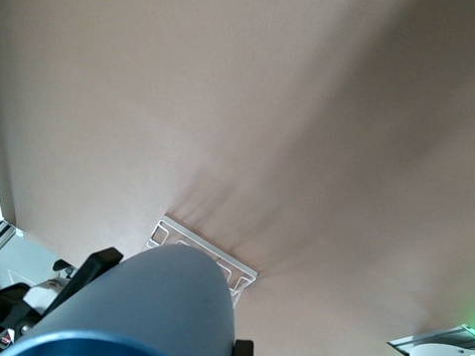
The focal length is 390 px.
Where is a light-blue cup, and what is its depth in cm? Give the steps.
Position in the image: (147, 330)
Opposite edges: (7, 349), (231, 353)
Apparent size = √((231 - 7)² + (353 - 349)²) = 224 px
Actual size ≈ 7.3 cm
Distance = focal length × actual size / apparent size = 390 × 7.3 / 224 = 12.7 cm
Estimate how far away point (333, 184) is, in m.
0.549
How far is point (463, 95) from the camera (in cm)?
39.1
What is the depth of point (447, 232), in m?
0.540
